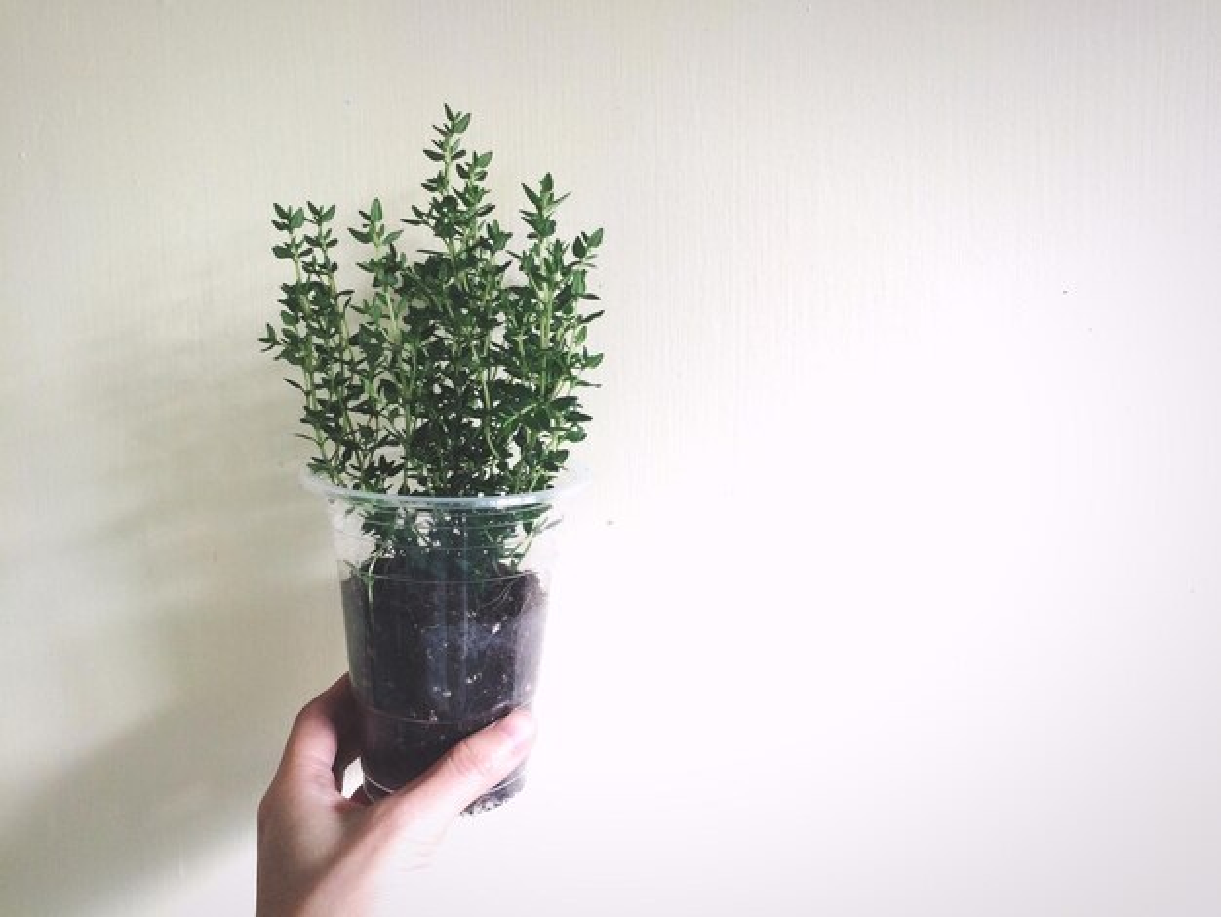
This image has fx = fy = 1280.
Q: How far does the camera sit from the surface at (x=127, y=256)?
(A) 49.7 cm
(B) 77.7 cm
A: A
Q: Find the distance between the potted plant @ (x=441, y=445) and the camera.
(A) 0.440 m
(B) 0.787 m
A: A
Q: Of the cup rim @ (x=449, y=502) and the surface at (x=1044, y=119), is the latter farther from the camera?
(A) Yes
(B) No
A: A
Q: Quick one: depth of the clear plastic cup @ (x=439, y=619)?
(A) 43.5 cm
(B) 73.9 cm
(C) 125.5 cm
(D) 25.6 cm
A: A
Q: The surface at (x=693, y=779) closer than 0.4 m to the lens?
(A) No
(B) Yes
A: A
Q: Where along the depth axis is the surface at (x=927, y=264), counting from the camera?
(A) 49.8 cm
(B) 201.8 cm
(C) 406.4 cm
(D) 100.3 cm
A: A
